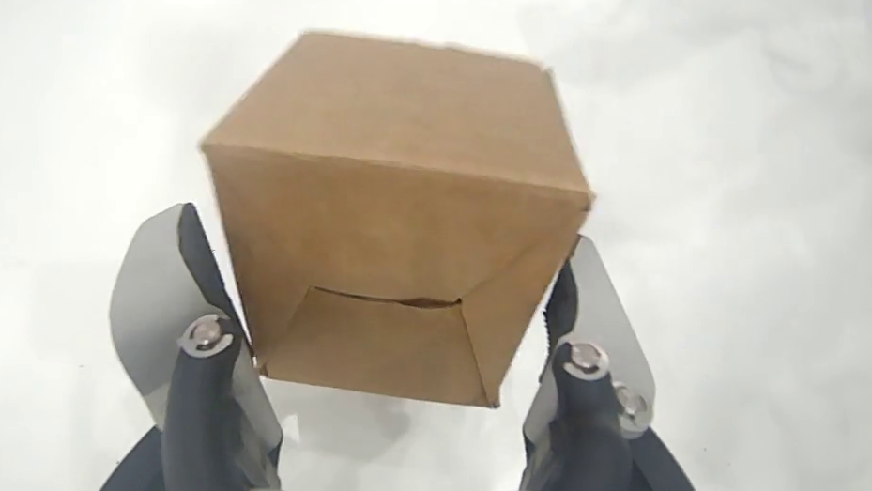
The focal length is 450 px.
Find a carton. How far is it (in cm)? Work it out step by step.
Position in the image: (395, 204)
Edge pixels: (216, 196), (575, 241)
Size in pixels = sqrt((575 - 216)**2 + (241 - 196)**2) = 362 px
Physical size ~ 7.1 cm
Distance = focal length * physical size / size in pixels = 450 * 7.1 / 362 = 8.8 cm
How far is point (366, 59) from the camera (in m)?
0.109
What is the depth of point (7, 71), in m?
0.208
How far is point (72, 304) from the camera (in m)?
0.179
